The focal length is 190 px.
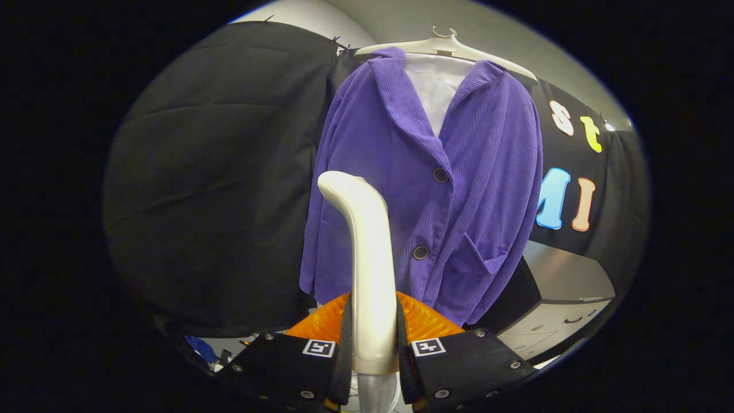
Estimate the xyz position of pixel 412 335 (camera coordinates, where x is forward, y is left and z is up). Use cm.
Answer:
(7.8, -2.1, -7.4)

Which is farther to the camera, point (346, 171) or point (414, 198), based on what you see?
point (346, 171)

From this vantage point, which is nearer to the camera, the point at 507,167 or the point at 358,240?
the point at 358,240

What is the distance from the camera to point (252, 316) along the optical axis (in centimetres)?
70.8

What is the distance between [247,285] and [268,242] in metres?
0.278

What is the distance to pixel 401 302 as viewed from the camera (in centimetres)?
11.6

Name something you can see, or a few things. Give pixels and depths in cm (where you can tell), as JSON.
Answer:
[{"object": "grey cabinet", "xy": [565, 287]}, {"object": "purple corduroy jacket", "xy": [453, 189], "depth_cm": 22.0}, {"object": "white garment steamer", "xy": [370, 252], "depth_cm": 12.6}, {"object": "pale hanger", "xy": [444, 46]}]

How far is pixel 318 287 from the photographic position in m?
0.343

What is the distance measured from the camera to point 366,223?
5.43 inches

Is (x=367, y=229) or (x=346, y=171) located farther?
(x=346, y=171)

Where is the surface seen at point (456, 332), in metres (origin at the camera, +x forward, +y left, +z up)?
(0.075, -0.045, -0.074)

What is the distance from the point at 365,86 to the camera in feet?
0.739

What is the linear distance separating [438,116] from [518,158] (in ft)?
0.445

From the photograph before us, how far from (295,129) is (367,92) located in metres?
0.623

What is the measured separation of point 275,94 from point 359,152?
671 millimetres

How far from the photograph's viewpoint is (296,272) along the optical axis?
914 millimetres

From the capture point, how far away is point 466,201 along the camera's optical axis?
0.228m

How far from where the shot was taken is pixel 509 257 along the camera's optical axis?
251 mm
